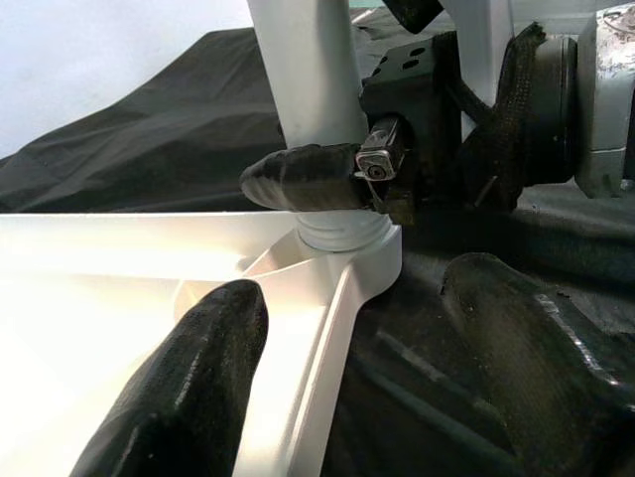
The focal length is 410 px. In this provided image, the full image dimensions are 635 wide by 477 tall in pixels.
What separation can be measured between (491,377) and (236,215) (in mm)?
174

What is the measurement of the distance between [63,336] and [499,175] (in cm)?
24.3

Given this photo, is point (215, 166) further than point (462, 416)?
Yes

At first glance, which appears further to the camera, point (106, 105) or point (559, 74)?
point (106, 105)

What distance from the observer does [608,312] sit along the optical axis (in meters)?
0.191

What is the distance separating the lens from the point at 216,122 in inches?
15.90

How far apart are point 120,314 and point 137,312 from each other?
0.012 metres

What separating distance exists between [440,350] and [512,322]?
127mm

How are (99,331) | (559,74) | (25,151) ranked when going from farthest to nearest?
(25,151), (99,331), (559,74)

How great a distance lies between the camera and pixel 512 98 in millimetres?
119

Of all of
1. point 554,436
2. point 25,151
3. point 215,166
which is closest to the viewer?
point 554,436

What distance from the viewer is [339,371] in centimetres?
18.5

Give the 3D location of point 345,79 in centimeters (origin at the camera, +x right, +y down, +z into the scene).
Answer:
(1.0, -6.4, 16.2)

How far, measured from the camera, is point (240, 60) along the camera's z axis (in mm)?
537

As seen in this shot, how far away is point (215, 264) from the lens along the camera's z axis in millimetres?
241

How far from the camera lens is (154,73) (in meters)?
0.607

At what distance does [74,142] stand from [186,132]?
0.499 ft

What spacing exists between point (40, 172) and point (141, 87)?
18.9cm

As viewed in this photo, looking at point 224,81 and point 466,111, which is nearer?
point 466,111

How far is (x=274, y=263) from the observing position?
21.2 centimetres

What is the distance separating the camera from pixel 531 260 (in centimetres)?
22.1

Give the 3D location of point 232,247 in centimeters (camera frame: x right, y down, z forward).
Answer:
(-5.3, 0.5, 24.2)

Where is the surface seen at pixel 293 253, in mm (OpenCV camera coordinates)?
(-15, 7, 215)
